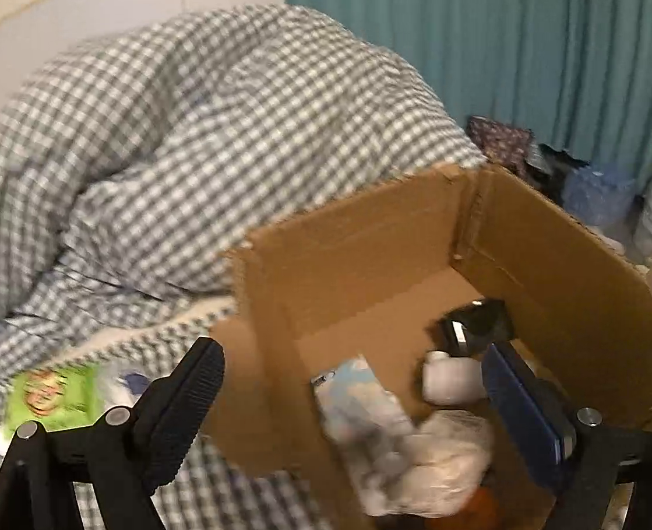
proximity winner the spot at (x=305, y=345) vs the spot at (x=267, y=488): The spot at (x=267, y=488)
proximity winner the spot at (x=554, y=419) vs the spot at (x=56, y=169): The spot at (x=554, y=419)
proximity winner the spot at (x=271, y=102) vs the spot at (x=460, y=463): The spot at (x=460, y=463)
measured depth of the spot at (x=202, y=509): 25.1 centimetres
distance the spot at (x=460, y=463) to the spot at (x=267, y=488): 16.5 centimetres
